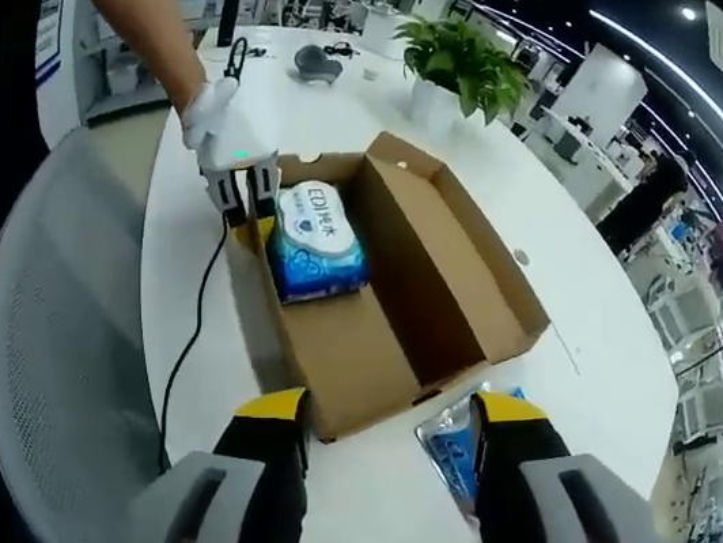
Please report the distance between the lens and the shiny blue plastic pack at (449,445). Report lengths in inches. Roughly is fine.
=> 9 inches
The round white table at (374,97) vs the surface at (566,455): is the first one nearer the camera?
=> no
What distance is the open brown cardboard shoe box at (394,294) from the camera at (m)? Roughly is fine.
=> 0.33 metres
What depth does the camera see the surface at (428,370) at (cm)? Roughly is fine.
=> 29 centimetres
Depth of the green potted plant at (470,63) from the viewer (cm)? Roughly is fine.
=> 50 centimetres
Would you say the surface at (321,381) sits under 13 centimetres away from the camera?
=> no
